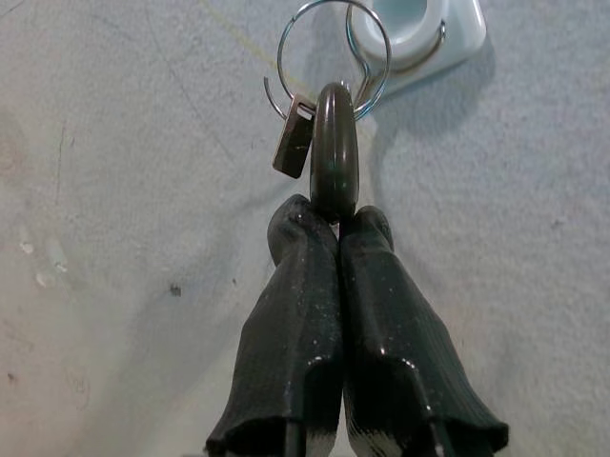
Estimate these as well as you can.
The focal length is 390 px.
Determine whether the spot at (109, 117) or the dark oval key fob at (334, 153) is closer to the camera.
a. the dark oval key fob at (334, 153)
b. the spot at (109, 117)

a

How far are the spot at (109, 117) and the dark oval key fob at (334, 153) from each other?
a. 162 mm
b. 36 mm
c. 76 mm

a

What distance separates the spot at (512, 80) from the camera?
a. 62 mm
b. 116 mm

b

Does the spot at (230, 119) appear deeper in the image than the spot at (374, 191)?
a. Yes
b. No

a

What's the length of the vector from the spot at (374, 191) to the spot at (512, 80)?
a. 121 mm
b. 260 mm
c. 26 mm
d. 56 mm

d

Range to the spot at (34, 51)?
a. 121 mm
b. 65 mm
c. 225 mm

c

